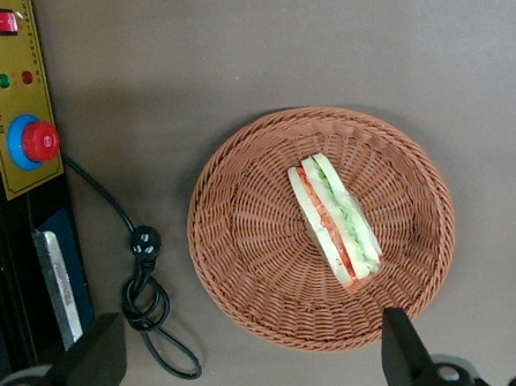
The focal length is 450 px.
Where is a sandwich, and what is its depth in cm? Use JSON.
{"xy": [336, 218], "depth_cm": 45.0}
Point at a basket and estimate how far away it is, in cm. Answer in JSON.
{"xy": [238, 259], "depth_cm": 54.7}
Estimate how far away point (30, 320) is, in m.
0.455
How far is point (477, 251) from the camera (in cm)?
55.2
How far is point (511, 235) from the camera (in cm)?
54.5
